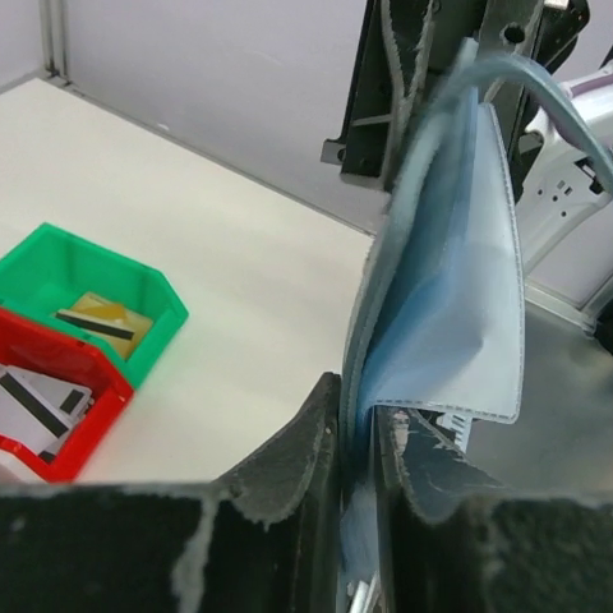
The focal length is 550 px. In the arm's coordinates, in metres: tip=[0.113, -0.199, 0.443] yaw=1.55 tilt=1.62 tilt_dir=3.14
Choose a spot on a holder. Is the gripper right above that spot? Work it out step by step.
Holder: at (454, 294)
Going straight down, the gripper lands at: (357, 377)
Gap right in the image ~ 0.011 m
Gap up in the image ~ -0.001 m
Image right, in the arm's axes = (cos(yaw), sin(yaw)) = (cos(1.55), sin(1.55)) = (0.021, 1.000)
Image up, in the arm's axes = (-sin(yaw), cos(yaw)) = (-1.000, 0.021)
Move = gap right * image right + gap up * image up = 0.011 * (0.021, 1.000) + (-0.001) * (-1.000, 0.021) = (0.001, 0.011) m
New position = tip + move = (0.113, -0.199) + (0.001, 0.011) = (0.114, -0.188) m
Distance to move = sqrt(0.001**2 + 0.011**2) = 0.011 m
Lined up (within 0.02 m)? 0.011 < 0.02, so yes
